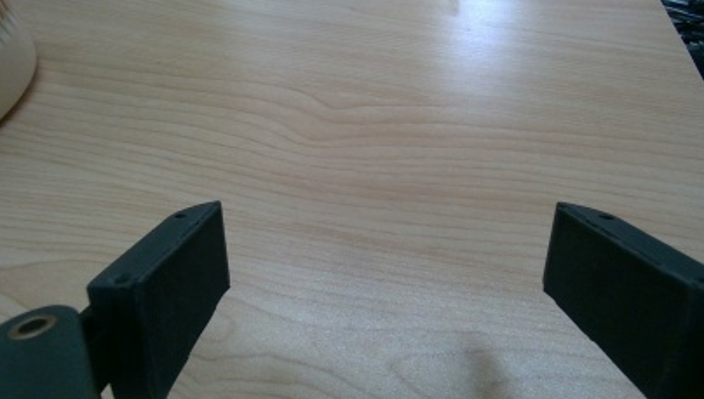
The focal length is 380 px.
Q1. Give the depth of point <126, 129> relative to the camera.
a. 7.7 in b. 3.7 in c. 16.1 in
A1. a. 7.7 in

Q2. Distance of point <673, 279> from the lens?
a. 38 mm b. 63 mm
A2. b. 63 mm

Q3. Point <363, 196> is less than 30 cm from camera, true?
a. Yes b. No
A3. a. Yes

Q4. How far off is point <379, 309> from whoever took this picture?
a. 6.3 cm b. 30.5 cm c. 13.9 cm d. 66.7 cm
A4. c. 13.9 cm

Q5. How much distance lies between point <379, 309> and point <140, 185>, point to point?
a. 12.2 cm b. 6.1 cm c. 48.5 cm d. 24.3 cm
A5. a. 12.2 cm

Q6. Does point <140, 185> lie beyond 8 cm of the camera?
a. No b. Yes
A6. b. Yes

